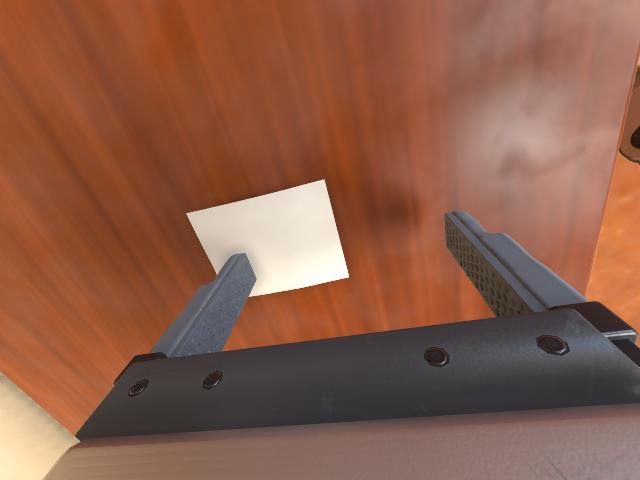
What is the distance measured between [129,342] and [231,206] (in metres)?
0.163

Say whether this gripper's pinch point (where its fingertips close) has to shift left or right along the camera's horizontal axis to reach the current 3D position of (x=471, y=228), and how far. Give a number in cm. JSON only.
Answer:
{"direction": "right", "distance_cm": 5.4}

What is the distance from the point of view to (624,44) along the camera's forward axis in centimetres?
12.2

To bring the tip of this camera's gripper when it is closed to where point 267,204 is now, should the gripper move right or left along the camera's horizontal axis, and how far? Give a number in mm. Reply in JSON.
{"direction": "left", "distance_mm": 44}

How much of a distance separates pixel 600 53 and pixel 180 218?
23.5cm

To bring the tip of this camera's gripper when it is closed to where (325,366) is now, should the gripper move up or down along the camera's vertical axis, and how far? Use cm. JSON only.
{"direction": "down", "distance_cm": 2.2}

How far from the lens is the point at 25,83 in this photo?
0.460 ft

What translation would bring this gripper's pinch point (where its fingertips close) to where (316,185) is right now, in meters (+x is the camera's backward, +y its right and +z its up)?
(-0.005, -0.014, 0.037)

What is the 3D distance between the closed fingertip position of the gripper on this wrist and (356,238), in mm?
24

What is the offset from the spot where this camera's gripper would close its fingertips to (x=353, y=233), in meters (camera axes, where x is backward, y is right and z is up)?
(-0.018, 0.009, 0.009)

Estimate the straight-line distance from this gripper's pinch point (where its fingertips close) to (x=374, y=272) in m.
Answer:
0.043

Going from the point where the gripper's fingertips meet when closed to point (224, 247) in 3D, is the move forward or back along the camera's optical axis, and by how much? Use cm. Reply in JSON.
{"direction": "forward", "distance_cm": 2.5}

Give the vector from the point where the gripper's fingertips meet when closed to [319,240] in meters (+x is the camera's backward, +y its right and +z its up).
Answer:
(-0.020, -0.013, 0.005)

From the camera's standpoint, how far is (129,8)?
12.4 centimetres

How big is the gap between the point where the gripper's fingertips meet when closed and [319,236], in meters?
0.024

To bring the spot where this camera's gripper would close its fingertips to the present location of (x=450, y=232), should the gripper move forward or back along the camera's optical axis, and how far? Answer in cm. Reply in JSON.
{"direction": "back", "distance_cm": 2.1}

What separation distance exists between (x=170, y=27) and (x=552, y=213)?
22.7 cm

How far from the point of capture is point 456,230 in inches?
4.81

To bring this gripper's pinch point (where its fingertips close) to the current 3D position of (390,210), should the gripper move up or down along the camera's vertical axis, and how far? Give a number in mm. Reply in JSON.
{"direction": "up", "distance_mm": 23}

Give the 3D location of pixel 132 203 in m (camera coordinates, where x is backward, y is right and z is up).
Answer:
(-0.168, -0.118, 0.023)
